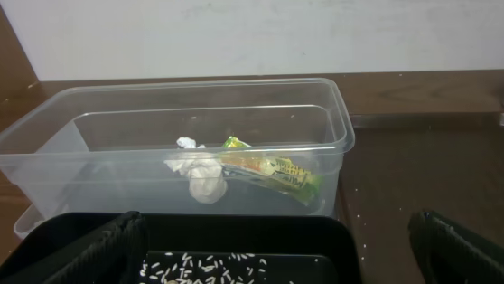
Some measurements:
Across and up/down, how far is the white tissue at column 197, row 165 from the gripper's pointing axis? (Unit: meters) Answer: To line the gripper up with the white tissue at column 197, row 165 in its own frame, it should move 0.064 m to the left and 0.065 m down.
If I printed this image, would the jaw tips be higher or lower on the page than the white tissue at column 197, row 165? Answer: The jaw tips are lower in the image.
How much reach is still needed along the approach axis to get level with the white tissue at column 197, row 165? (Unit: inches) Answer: The approach depth from the fingertips to the white tissue at column 197, row 165 is about 5.0 in.
